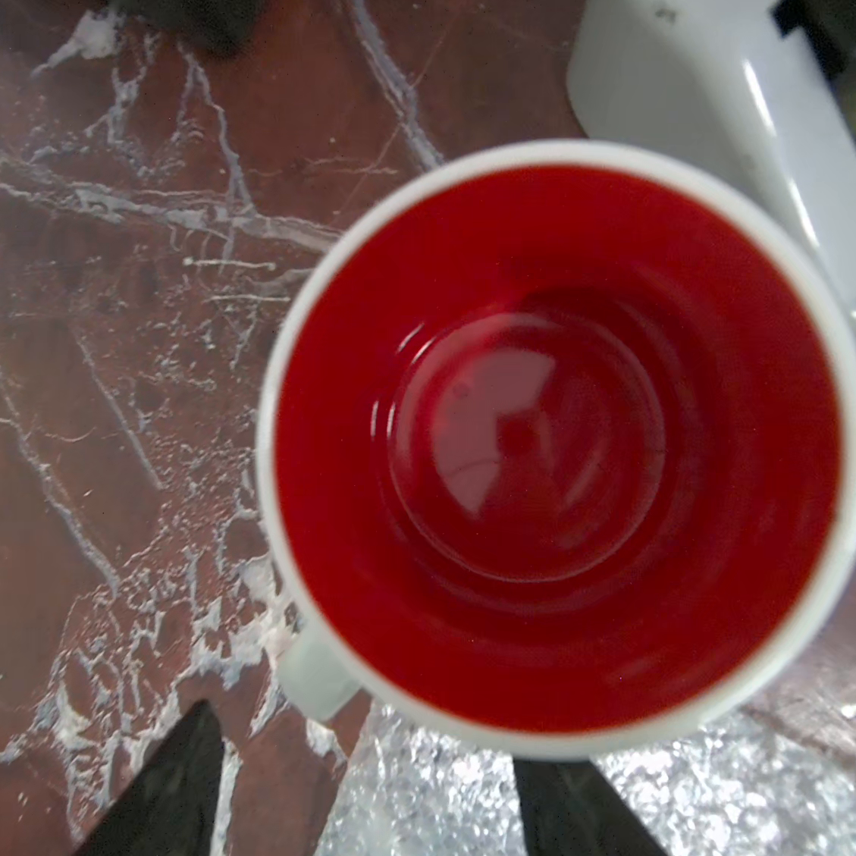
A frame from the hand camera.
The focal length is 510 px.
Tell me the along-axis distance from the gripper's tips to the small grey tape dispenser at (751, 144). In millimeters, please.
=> That'd be 54 mm.
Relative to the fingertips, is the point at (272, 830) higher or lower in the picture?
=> In the picture, the point at (272, 830) appears lower than the fingertips.
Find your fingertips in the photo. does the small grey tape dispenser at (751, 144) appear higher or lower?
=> In the photo, the small grey tape dispenser at (751, 144) appears higher than the fingertips.
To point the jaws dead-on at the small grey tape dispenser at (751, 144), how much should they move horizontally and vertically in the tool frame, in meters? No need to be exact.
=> To center the small grey tape dispenser at (751, 144) on the tool axis, the gripper moves 0.08 m to the right and 0.09 m up.
